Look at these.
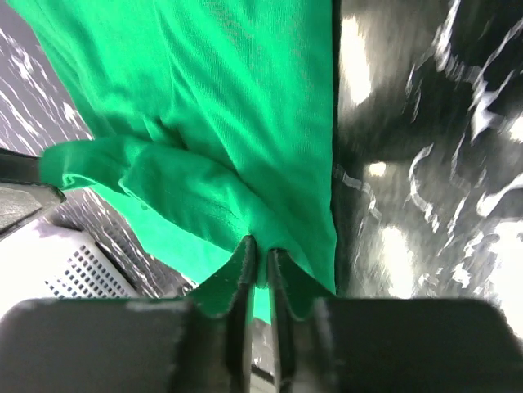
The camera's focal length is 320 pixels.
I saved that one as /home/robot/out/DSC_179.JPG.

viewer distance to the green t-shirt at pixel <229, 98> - 0.142 meters
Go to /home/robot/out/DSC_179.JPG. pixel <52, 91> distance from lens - 0.262 meters
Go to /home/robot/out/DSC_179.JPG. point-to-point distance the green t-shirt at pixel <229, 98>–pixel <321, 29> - 0.049 meters
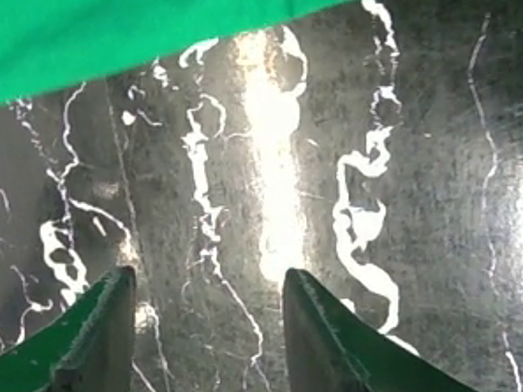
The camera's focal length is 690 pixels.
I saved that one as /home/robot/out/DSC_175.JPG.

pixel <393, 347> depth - 0.101 meters
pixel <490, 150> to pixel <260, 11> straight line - 0.110 meters
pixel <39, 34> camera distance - 0.327 meters
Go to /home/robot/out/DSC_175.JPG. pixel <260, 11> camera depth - 0.291 meters
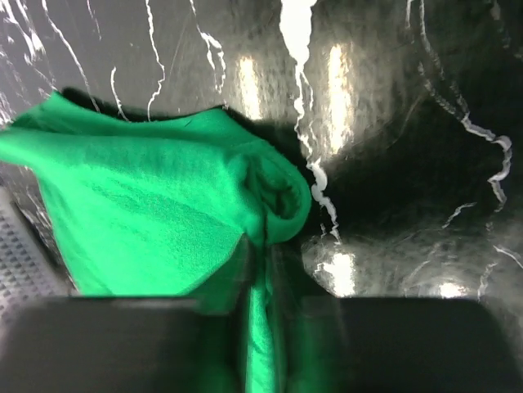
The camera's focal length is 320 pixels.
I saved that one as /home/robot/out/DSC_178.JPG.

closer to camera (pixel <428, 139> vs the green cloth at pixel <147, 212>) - pixel <428, 139>
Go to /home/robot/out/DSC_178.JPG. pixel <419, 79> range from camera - 0.086 meters
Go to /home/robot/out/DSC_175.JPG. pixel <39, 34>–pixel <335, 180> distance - 0.158 meters
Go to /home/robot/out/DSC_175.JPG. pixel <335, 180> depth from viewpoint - 0.309 meters
